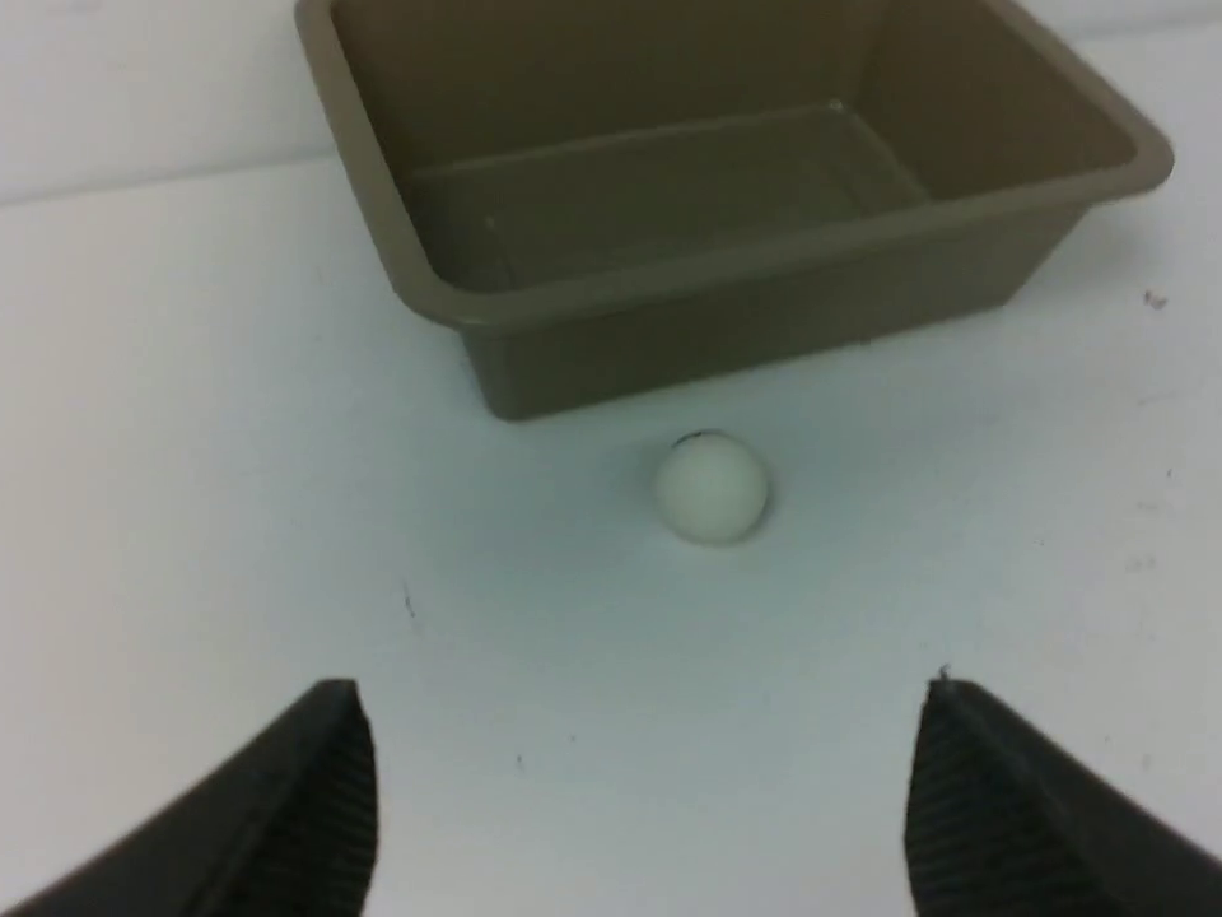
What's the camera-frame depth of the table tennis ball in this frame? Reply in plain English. Somewhere near 15.9 inches.
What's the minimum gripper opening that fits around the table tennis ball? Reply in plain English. The table tennis ball: about 1.6 inches.
